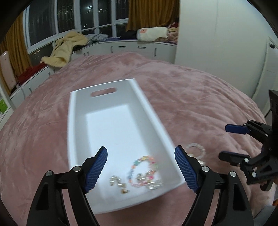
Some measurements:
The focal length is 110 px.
farther target (the spot at x=126, y=68, the spot at x=124, y=114):
spot at x=126, y=68
nearest pick (the spot at x=164, y=192, the spot at x=156, y=52):
spot at x=164, y=192
the spot at x=150, y=172 depth from viewpoint (centimeters):
23.6
the spot at x=83, y=35 camera depth (centimeters):
130.5
estimated depth of the spot at x=191, y=174 (centimeters):
7.3
spatial distance the spot at x=156, y=52 to the spot at x=124, y=114 (centimeters):
143.5
